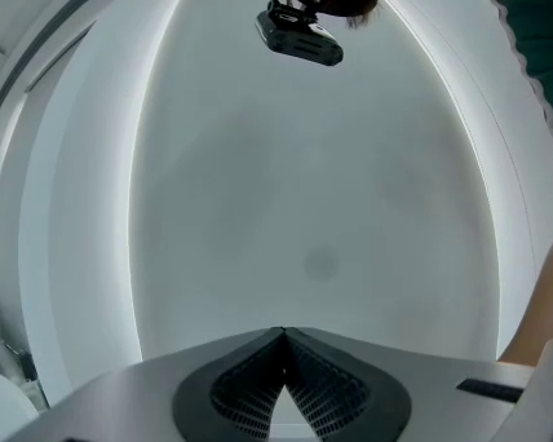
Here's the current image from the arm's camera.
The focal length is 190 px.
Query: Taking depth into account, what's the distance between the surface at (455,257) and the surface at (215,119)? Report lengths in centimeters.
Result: Straight line: 53.3 cm.
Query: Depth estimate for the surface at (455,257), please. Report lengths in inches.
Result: It's about 10.3 in away.
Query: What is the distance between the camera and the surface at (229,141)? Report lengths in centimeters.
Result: Maybe 36.8 cm.
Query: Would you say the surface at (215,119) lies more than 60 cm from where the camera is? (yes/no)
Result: No.
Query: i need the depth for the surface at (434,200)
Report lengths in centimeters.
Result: 28.3 cm, roughly.
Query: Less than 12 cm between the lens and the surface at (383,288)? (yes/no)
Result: No.
